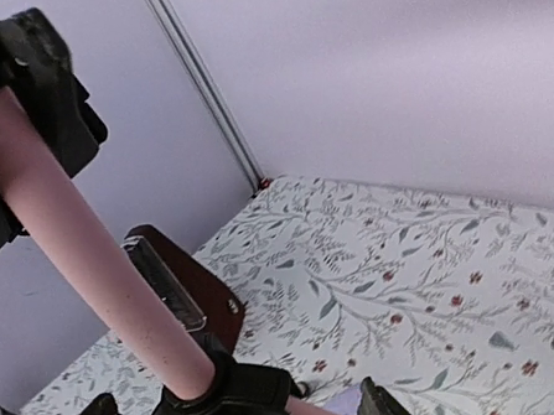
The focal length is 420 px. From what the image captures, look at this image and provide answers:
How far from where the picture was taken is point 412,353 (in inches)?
16.91

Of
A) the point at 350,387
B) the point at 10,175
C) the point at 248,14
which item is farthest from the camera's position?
the point at 248,14

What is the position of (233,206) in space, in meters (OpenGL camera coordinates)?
(-0.097, 0.003, -0.945)

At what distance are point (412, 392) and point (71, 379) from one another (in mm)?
545

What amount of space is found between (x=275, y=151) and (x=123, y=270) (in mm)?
761

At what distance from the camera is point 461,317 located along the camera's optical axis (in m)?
0.44

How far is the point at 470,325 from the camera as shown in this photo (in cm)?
42.3

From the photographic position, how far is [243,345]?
1.801ft

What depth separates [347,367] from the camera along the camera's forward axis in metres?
0.45

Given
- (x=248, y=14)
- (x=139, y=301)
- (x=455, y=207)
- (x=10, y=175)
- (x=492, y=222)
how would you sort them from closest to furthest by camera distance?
(x=10, y=175), (x=139, y=301), (x=492, y=222), (x=455, y=207), (x=248, y=14)

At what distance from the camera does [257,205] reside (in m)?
0.84

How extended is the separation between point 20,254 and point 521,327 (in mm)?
756

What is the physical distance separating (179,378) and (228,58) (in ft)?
2.35

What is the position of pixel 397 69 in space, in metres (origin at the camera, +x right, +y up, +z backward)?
(0.166, 0.185, -0.540)

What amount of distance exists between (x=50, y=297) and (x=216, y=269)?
31.8 cm

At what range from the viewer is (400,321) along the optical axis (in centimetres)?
47.3

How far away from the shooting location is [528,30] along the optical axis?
38.2 centimetres

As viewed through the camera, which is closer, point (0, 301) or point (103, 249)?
point (103, 249)

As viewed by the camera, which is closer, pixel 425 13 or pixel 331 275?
pixel 425 13

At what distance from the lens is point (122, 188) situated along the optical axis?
76.5 centimetres

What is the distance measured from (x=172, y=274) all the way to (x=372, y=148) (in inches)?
14.80

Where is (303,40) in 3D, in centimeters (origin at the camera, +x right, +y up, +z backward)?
(4.3, 25.6, -61.5)

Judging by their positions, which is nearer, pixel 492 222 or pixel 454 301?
pixel 454 301
